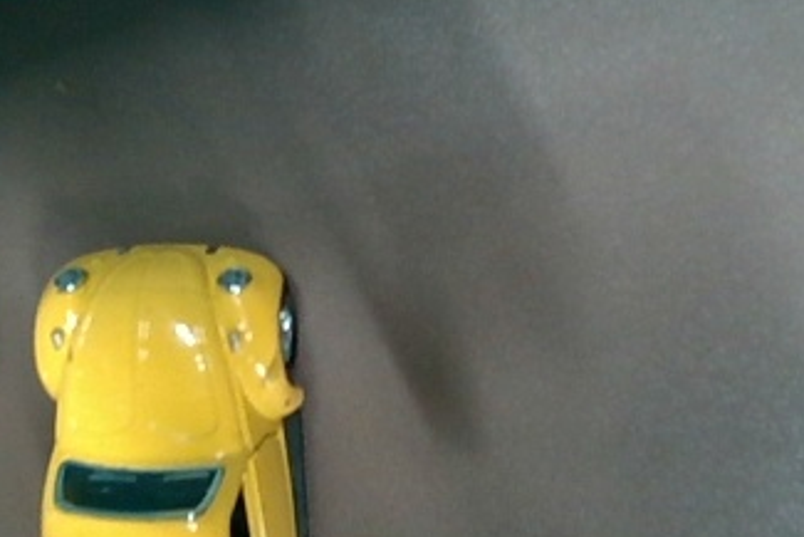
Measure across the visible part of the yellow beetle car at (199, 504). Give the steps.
Physical span ≈ 5.0 cm
Endpoints: (43, 517), (305, 496)
Span in the image = sqrt((305 - 43)^2 + (517 - 496)^2) = 263 px
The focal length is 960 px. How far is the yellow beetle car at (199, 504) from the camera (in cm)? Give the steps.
Depth = focal length * physical span / span in the image = 960 * 5.0 / 263 = 18.3 cm
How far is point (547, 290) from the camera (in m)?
0.178
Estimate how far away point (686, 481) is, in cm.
18.1
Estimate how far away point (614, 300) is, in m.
0.176
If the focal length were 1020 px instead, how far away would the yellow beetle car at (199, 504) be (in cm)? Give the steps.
Depth = focal length * physical span / span in the image = 1020 * 5.0 / 263 = 19.4 cm
